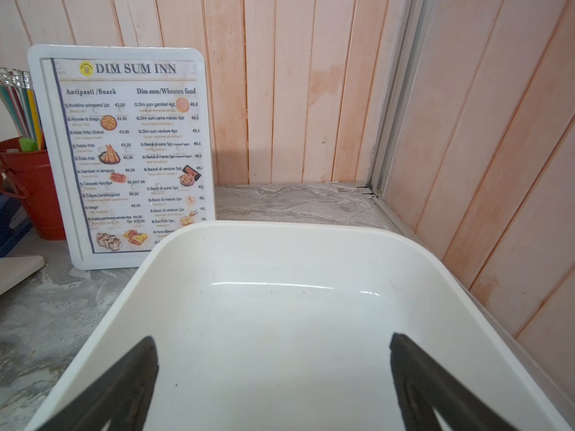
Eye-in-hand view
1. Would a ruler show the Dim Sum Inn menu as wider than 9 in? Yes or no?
No
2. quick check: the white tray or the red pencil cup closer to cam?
The white tray
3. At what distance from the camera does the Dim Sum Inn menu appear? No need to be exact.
Approximately 10 in
